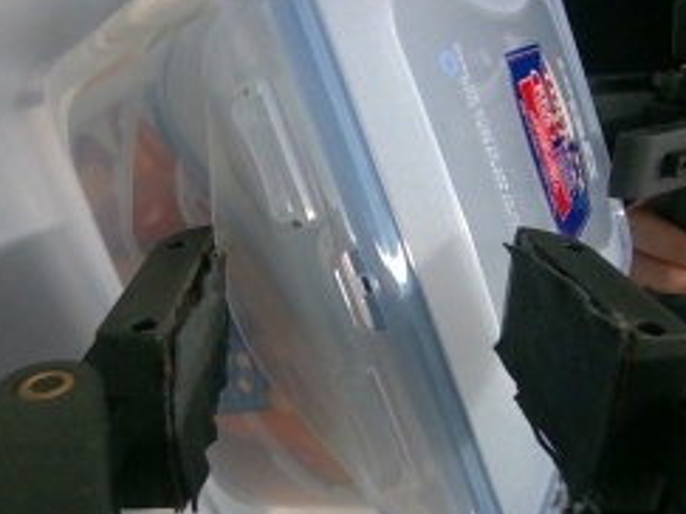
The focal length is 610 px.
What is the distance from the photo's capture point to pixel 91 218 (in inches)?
5.24

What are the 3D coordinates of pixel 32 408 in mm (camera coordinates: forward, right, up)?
(60, -32, -15)

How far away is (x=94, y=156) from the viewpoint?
0.387 feet

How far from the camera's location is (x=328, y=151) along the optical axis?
0.09 metres

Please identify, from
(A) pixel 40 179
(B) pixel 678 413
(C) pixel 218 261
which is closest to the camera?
(B) pixel 678 413

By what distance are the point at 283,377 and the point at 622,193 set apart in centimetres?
16.4

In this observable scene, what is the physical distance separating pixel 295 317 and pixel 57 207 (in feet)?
0.22

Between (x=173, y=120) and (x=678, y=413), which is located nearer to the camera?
(x=678, y=413)

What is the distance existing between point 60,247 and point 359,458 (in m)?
0.08

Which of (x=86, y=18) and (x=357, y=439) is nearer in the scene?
(x=357, y=439)

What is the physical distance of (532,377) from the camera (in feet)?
0.30

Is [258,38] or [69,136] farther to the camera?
[69,136]

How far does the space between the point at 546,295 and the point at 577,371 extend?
0.040 feet

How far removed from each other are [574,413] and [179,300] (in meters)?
0.05

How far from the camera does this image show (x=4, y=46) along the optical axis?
12.8cm

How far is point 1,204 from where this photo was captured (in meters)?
0.12

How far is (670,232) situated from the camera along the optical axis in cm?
28.5

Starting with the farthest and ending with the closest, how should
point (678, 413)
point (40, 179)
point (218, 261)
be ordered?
1. point (40, 179)
2. point (218, 261)
3. point (678, 413)

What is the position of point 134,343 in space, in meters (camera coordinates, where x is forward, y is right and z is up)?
(0.068, -0.024, -0.010)

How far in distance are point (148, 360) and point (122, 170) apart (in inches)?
2.10

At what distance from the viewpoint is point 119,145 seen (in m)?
0.11

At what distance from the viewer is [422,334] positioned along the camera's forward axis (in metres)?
0.10

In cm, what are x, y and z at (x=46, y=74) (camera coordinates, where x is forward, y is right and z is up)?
(13.5, -6.7, 4.1)
